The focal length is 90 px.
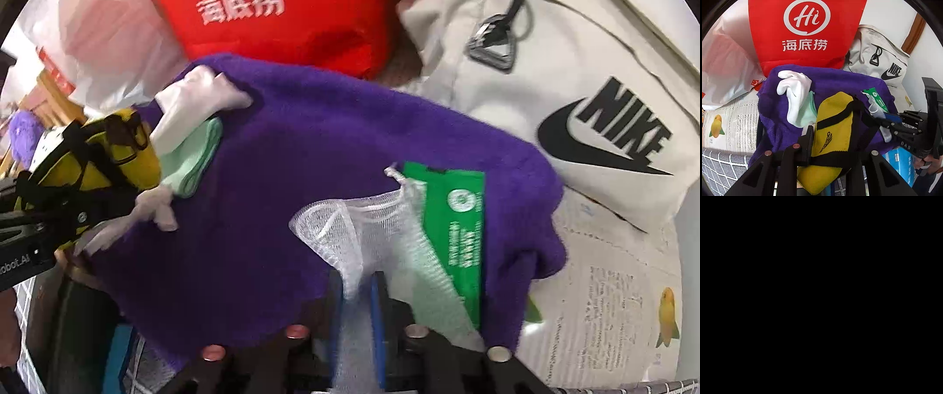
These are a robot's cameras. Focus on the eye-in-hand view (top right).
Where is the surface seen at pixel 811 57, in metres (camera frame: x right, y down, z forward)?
(-0.022, -0.111, 0.196)

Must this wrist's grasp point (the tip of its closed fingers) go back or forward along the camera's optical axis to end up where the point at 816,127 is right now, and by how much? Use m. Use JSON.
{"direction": "back", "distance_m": 0.023}

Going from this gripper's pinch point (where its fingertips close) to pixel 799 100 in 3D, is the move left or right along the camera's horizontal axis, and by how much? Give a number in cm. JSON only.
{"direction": "left", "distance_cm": 3.5}

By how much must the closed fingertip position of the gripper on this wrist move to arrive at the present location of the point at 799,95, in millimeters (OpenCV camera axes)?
(-35, -50, 21)

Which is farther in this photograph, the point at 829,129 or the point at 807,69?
the point at 807,69

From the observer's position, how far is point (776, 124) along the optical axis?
147 millimetres

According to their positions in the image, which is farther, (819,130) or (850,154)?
(819,130)

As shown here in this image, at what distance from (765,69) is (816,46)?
0.455 ft

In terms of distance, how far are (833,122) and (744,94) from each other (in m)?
0.23

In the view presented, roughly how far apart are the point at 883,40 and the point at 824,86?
23.9 cm

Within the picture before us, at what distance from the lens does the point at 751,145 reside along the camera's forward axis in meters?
0.13

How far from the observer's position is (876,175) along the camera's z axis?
0.142 ft

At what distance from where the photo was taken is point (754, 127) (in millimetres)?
151

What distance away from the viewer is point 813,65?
0.22m

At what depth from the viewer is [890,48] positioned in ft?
0.64

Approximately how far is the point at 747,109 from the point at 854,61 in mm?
326

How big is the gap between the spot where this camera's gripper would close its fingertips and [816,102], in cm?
7.9

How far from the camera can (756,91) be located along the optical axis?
0.19 meters

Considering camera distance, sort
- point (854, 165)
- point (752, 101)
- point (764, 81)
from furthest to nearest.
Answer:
1. point (764, 81)
2. point (752, 101)
3. point (854, 165)

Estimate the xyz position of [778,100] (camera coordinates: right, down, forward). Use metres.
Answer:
(-0.089, -0.009, 0.181)

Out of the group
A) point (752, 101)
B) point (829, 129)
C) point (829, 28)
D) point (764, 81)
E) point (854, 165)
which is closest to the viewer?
point (854, 165)

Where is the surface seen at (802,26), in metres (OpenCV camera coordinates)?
(-0.034, -0.147, 0.124)

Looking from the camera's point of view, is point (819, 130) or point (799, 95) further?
point (799, 95)

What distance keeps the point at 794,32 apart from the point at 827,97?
158mm

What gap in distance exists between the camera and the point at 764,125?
0.13 m

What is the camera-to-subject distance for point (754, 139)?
13.9 cm

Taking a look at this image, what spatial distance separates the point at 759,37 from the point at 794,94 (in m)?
0.15
